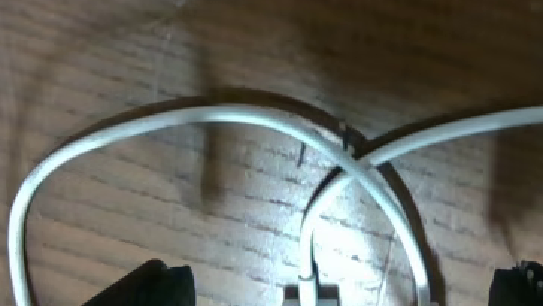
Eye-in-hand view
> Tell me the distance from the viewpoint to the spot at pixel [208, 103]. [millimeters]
Approximately 101 mm.
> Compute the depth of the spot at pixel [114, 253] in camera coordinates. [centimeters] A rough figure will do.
It's 12 cm away.
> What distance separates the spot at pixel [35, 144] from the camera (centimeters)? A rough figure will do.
Depth: 11 cm.
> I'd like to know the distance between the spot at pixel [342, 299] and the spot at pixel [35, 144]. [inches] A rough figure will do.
Looks like 3 in.
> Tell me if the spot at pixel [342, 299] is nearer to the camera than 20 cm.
yes
